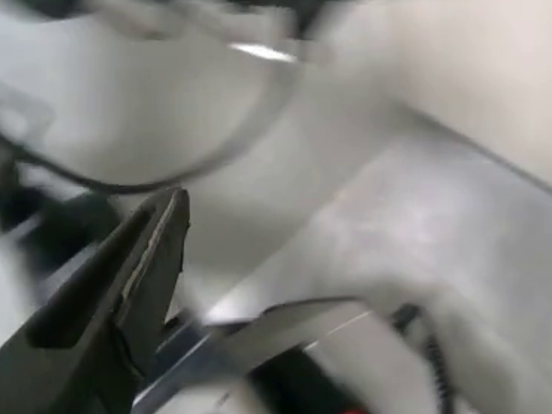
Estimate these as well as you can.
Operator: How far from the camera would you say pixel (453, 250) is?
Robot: approximately 89.6 cm
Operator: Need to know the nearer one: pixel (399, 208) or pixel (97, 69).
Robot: pixel (97, 69)
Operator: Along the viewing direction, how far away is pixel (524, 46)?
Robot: approximately 54.0 cm
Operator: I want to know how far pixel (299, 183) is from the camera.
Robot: approximately 101.0 cm
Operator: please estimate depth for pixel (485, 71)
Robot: approximately 63.1 cm
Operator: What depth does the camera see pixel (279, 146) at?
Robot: approximately 93.0 cm
